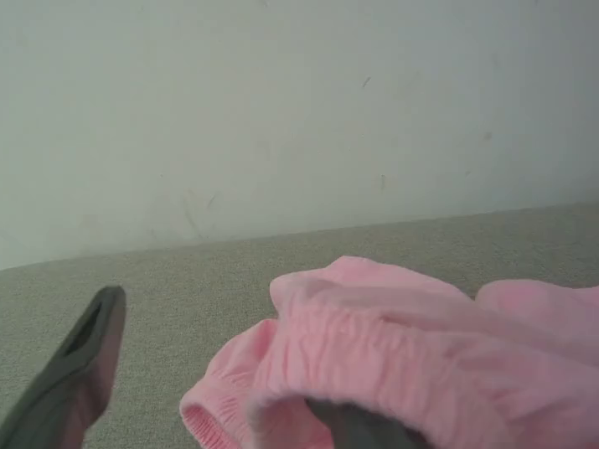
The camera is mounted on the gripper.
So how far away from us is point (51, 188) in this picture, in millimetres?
509 mm or so.
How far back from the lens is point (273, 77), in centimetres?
48.3 cm from the camera.
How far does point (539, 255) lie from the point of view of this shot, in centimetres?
About 36.1 cm.
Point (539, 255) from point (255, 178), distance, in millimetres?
They're about 326 mm apart.
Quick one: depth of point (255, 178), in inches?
21.8 in, roughly.
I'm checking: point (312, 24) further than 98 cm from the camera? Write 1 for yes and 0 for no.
0
